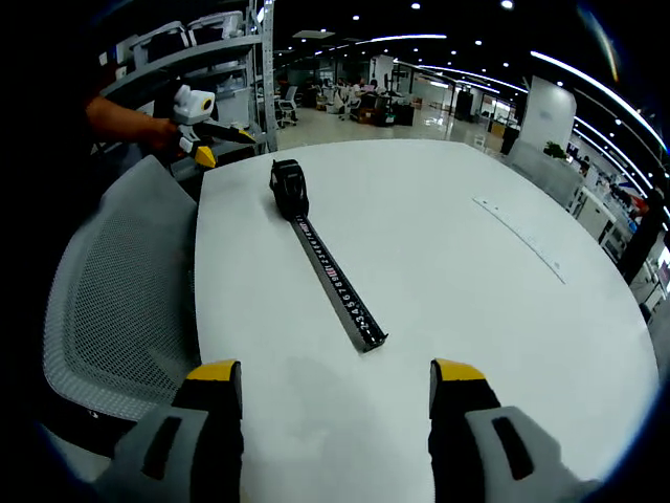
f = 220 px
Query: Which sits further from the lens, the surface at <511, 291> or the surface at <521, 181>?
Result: surface at <521, 181>
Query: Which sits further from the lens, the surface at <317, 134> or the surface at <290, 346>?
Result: surface at <317, 134>
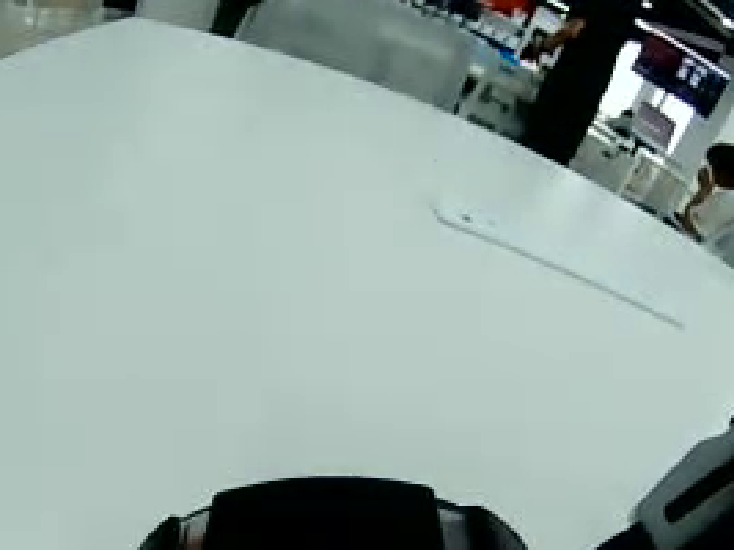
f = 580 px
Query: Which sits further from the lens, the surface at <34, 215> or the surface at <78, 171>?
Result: surface at <78, 171>
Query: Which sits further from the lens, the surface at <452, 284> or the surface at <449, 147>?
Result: surface at <449, 147>
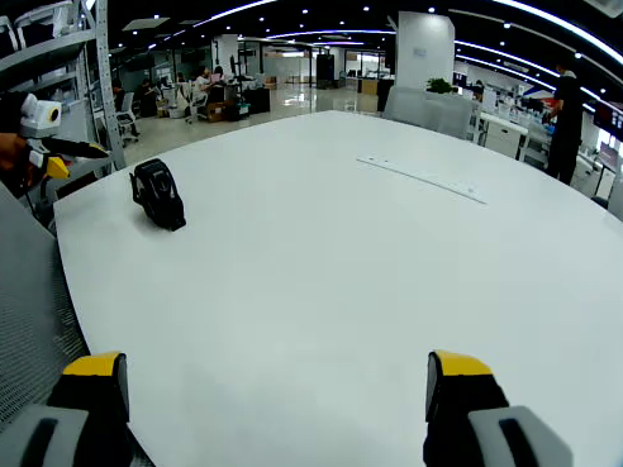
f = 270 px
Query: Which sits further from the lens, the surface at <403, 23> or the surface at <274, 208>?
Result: surface at <403, 23>
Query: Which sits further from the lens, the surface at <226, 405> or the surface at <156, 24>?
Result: surface at <156, 24>
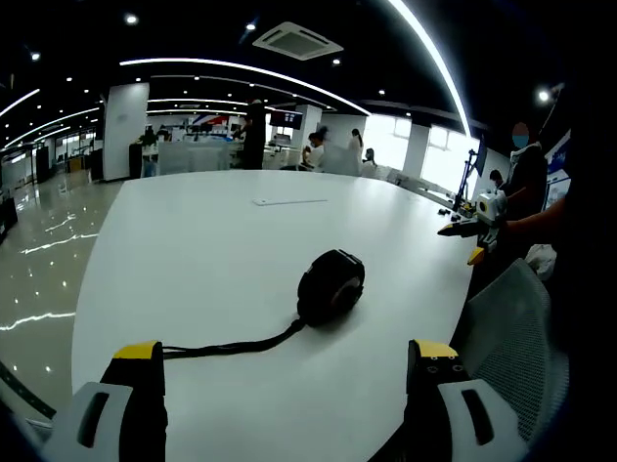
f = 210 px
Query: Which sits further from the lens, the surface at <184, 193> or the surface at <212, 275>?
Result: surface at <184, 193>
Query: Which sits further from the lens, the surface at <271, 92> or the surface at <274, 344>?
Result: surface at <271, 92>
